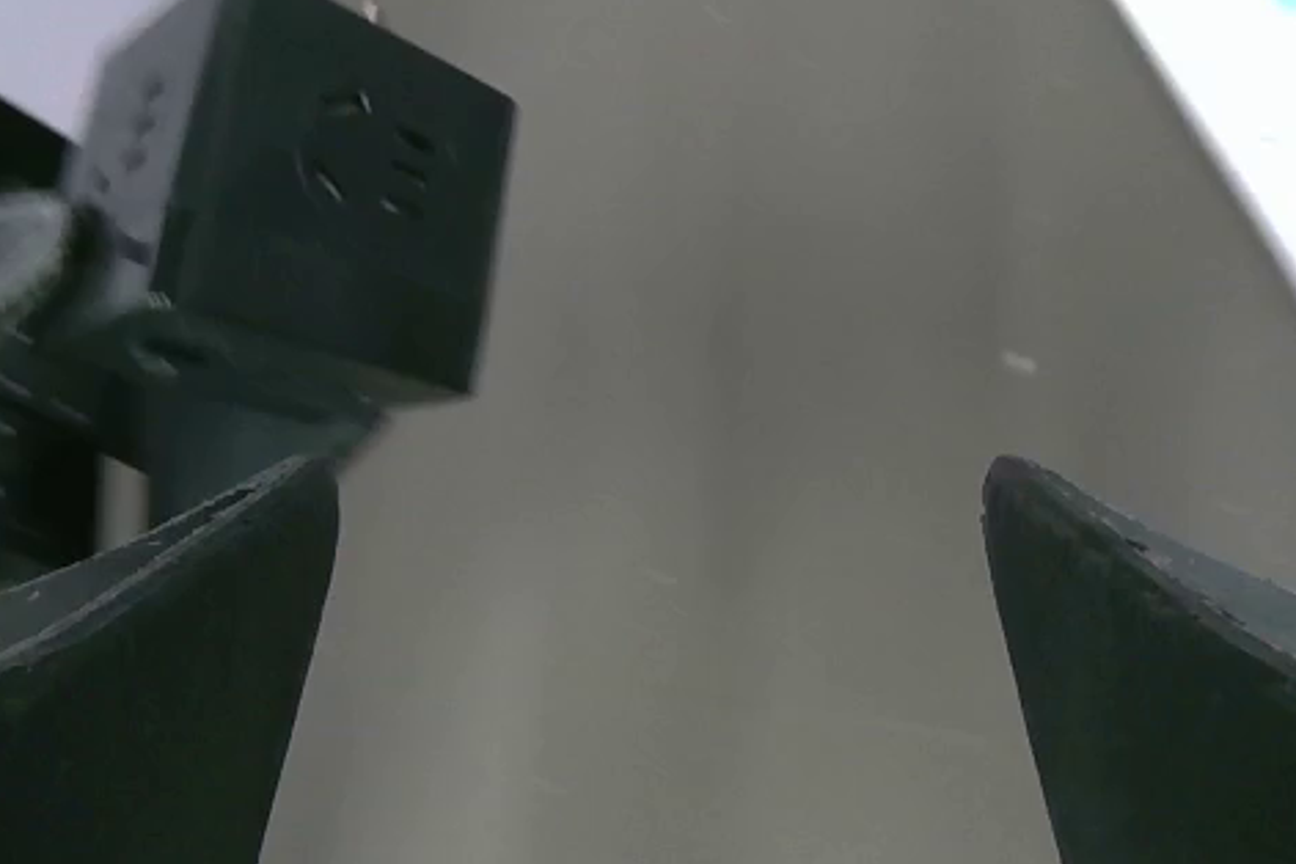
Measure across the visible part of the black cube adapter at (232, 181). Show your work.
Actual size ≈ 7.6 cm
Edges: (72, 159), (497, 219)
Size in pixels = √((497 − 72)² + (219 − 159)²) = 429 px
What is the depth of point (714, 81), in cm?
46.5
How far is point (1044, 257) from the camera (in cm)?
36.1
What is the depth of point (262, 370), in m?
0.183
